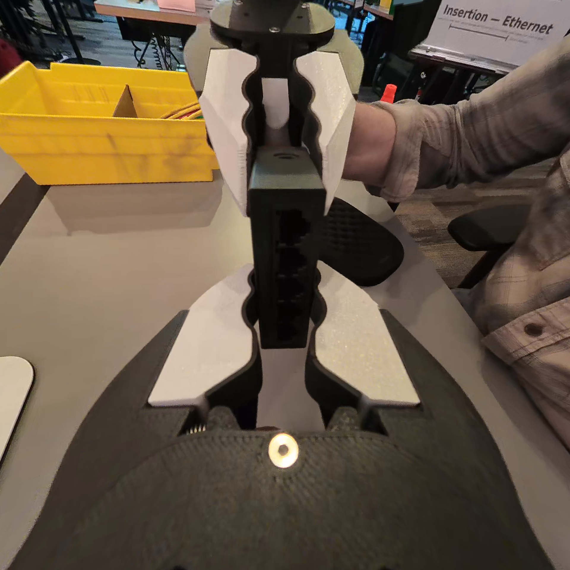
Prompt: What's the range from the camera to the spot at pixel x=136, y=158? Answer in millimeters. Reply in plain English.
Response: The camera sees the spot at pixel x=136, y=158 at a depth of 371 millimetres.

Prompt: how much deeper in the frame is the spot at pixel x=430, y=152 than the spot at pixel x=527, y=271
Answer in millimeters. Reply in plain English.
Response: The spot at pixel x=430, y=152 sits deeper in the scene than the spot at pixel x=527, y=271, by 53 millimetres.

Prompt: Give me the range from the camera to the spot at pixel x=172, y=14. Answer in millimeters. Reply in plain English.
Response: The camera is separated from the spot at pixel x=172, y=14 by 1122 millimetres.

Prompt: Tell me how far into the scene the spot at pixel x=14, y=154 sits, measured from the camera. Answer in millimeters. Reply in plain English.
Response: The spot at pixel x=14, y=154 is at a depth of 330 millimetres.

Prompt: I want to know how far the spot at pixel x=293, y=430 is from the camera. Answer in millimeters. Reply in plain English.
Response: The image puts the spot at pixel x=293, y=430 at a depth of 220 millimetres.

